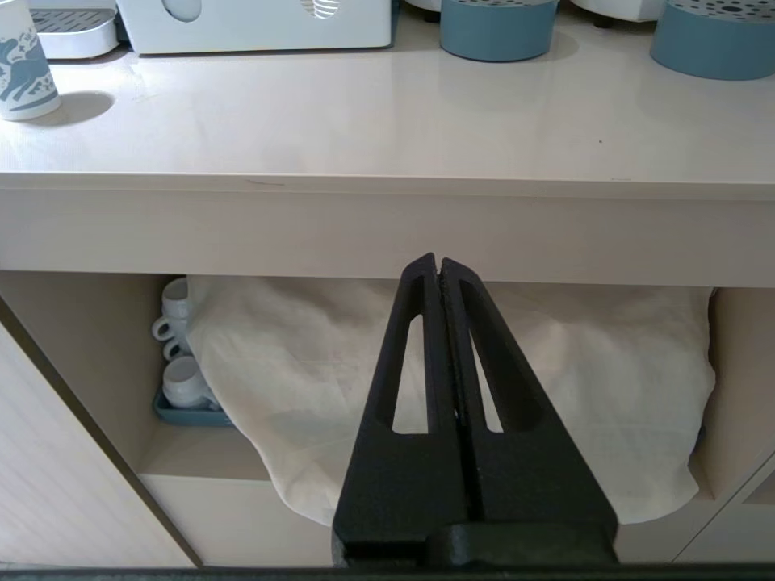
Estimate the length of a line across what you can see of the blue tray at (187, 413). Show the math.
Actual span ≈ 10.8 cm
Opposite edges: (153, 402), (223, 426)
Span in the image = √((223 − 153)² + (426 − 402)²) = 74 px
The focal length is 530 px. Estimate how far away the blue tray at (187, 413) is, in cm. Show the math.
Distance from the camera = focal length × actual span / span in the image = 530 × 10.8 / 74 = 77.4 cm
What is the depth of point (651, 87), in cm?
48.2
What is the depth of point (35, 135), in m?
0.441
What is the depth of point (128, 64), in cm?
55.4
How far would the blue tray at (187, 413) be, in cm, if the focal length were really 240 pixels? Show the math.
Distance from the camera = focal length × actual span / span in the image = 240 × 10.8 / 74 = 35.0 cm
